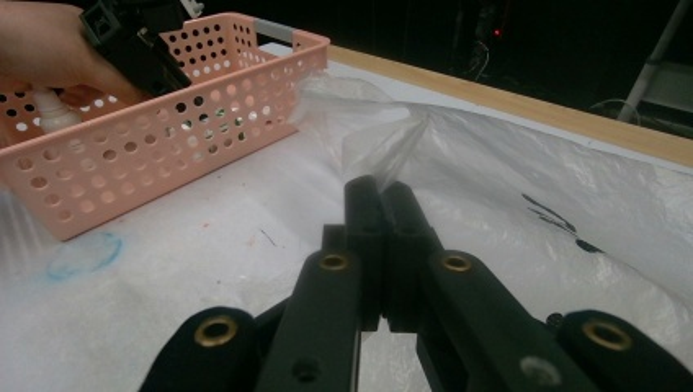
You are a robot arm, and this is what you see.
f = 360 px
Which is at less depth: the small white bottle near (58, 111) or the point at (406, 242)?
point at (406, 242)
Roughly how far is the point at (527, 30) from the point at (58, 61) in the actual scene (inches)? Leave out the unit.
72.9
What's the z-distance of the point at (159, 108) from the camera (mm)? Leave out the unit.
264
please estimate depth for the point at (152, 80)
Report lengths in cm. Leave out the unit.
30.8
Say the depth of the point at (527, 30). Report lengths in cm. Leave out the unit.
163.6
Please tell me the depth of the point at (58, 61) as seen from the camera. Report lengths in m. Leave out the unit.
0.275
